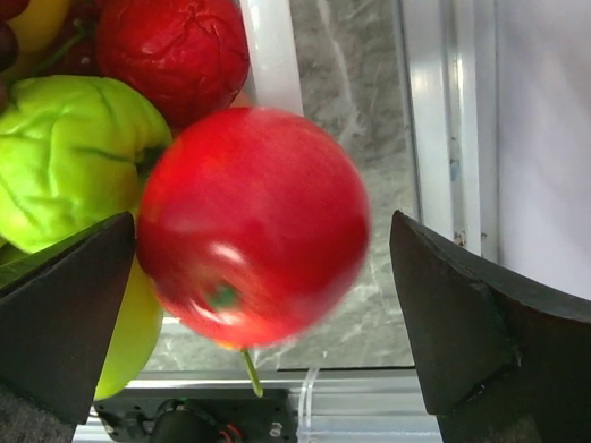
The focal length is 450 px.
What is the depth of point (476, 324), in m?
0.084
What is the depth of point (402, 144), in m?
0.285
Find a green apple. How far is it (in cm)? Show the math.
Position in the image: (64, 160)
Edge pixels: (3, 237), (123, 83)
Size in the image = sqrt((123 - 3)**2 + (237 - 83)**2) = 195 px
Actual size ~ 6.5 cm
Distance = focal length * actual size / size in the image = 450 * 6.5 / 195 = 15.0 cm
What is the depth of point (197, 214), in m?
0.126
